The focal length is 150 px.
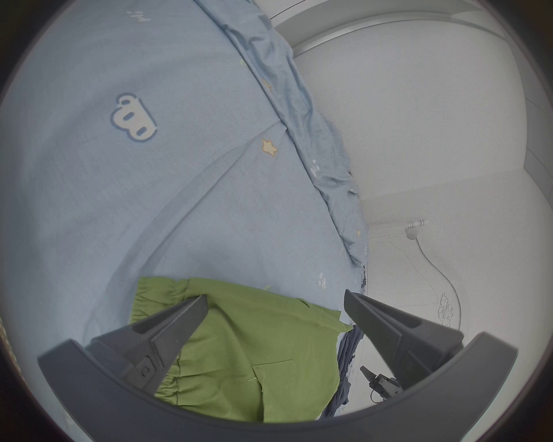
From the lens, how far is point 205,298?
0.087 meters

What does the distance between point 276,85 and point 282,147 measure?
0.167 m

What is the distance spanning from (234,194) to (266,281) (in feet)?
0.370

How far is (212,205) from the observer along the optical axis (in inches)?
5.36

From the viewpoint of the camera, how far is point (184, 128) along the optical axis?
4.63 inches

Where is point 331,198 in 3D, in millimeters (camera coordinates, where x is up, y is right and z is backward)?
(69, 165, -429)

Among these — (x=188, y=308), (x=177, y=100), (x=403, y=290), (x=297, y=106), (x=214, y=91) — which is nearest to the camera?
(x=188, y=308)

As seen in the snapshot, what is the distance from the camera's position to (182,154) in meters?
0.115

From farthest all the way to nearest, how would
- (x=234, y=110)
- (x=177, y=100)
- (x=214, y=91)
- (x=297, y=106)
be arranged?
(x=297, y=106) → (x=234, y=110) → (x=214, y=91) → (x=177, y=100)

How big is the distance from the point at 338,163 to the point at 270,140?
1.017ft

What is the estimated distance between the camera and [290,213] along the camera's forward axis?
0.256 metres

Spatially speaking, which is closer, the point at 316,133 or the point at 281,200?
the point at 281,200

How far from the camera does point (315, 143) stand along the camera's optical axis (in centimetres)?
35.2

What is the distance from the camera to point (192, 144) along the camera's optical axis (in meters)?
0.125

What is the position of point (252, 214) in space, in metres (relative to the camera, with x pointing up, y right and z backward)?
(0.008, -0.029, -0.180)

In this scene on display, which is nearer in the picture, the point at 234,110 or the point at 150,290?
the point at 150,290

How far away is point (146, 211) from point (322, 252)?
0.346 m

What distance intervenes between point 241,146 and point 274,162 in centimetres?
7.3

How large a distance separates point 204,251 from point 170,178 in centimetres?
6.9

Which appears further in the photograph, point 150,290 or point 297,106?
point 297,106

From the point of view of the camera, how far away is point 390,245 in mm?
960

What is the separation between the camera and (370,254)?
102.2 centimetres

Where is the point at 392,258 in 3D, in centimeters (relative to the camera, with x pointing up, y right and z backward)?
(-26.9, 83.7, -89.3)
